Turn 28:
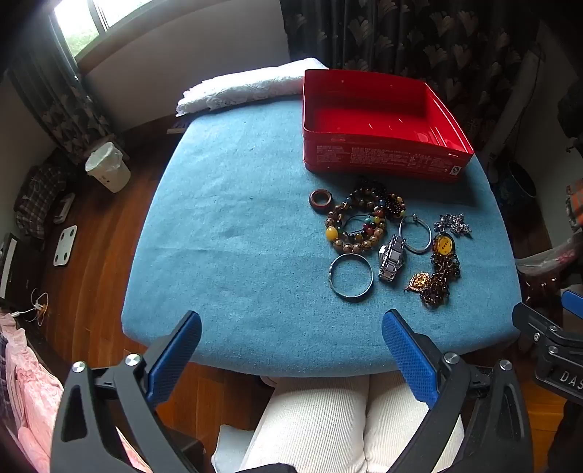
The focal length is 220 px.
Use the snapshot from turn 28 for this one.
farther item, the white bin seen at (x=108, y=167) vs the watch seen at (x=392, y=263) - the white bin
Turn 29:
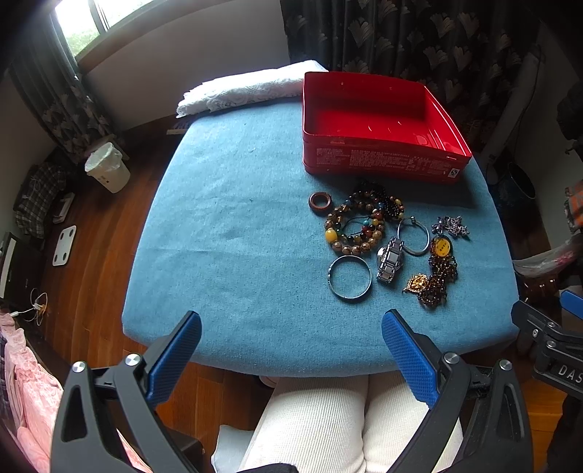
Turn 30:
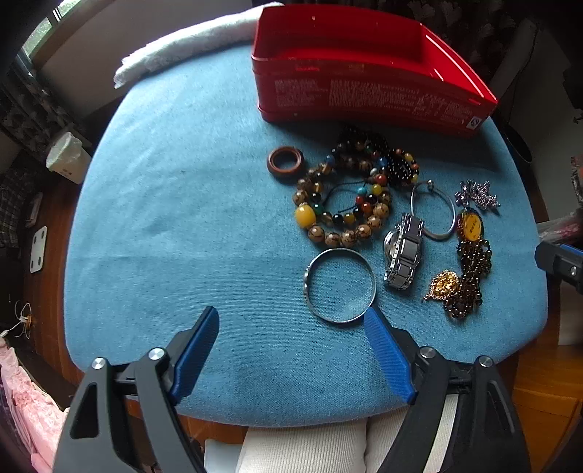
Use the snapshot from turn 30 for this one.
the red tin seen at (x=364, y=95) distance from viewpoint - 15.1 cm
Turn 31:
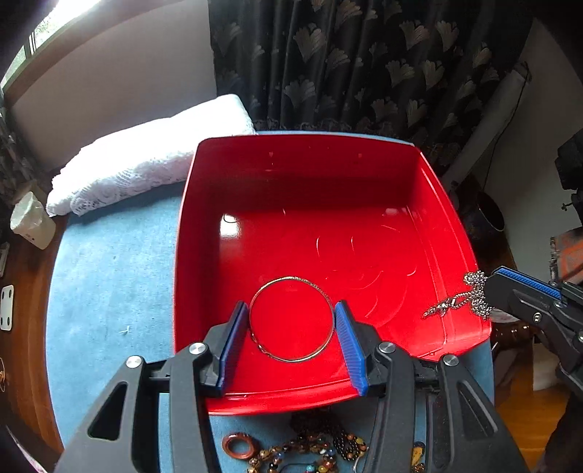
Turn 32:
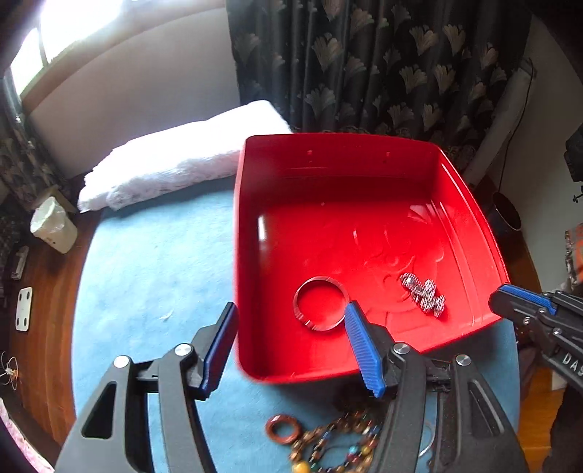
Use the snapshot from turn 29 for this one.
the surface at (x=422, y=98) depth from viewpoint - 33.3 cm
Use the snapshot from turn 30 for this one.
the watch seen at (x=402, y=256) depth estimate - 13.5 cm
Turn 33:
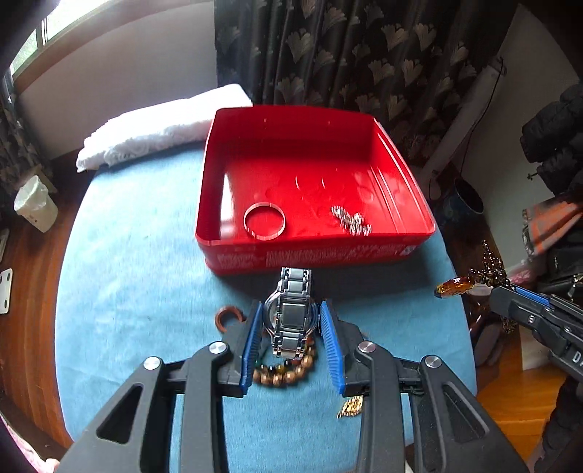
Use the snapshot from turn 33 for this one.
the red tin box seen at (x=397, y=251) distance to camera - 24.1 cm
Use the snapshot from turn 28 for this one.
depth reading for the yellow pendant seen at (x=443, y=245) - 23.3 cm
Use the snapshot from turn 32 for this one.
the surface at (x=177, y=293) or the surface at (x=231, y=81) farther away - the surface at (x=231, y=81)
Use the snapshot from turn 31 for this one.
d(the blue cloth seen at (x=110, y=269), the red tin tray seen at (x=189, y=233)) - 13.1 cm
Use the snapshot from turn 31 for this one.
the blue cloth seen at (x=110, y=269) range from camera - 19.0 cm
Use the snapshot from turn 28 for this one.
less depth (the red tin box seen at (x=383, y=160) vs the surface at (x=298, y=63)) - the red tin box seen at (x=383, y=160)
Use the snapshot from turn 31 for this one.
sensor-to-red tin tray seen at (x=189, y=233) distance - 16.5 cm
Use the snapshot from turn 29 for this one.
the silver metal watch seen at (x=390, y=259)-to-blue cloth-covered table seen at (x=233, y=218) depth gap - 5.7 cm
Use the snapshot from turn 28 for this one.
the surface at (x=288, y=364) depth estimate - 20.5 cm
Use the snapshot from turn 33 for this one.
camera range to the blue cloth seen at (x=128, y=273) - 21.4 cm
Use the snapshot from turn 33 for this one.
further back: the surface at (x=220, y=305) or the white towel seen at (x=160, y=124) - the white towel seen at (x=160, y=124)
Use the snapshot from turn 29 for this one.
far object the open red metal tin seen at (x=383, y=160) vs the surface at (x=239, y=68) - the surface at (x=239, y=68)
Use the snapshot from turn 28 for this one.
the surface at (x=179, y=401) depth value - 63.8 cm
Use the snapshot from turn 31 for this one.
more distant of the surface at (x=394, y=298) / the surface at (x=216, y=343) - the surface at (x=394, y=298)
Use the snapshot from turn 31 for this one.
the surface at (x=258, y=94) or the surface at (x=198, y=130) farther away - the surface at (x=258, y=94)
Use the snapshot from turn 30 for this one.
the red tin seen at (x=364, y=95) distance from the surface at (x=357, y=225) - 11.5 cm
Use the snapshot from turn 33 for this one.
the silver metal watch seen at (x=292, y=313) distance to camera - 11.4 cm
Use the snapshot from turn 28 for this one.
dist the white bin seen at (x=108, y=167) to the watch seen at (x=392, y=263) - 146.3 cm
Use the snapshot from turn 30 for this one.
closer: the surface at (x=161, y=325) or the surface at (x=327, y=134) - the surface at (x=161, y=325)
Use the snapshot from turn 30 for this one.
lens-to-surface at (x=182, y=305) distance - 14.7 cm
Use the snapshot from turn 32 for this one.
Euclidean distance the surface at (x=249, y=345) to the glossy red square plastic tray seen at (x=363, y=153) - 24.7 cm
